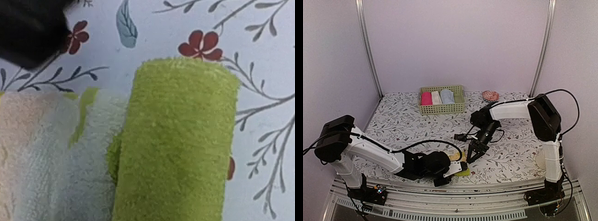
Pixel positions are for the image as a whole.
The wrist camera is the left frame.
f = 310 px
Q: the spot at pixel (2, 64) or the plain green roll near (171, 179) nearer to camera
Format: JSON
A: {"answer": "plain green roll near (171, 179)"}
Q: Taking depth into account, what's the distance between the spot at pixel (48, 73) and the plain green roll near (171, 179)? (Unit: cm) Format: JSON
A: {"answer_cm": 9.3}
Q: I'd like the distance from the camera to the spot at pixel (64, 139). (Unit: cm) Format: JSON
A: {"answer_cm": 11.0}
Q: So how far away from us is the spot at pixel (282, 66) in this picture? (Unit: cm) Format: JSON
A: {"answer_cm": 11.2}
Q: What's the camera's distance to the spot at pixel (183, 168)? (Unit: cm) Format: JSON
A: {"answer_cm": 8.2}
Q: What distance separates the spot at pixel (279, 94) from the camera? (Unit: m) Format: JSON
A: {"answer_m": 0.110}
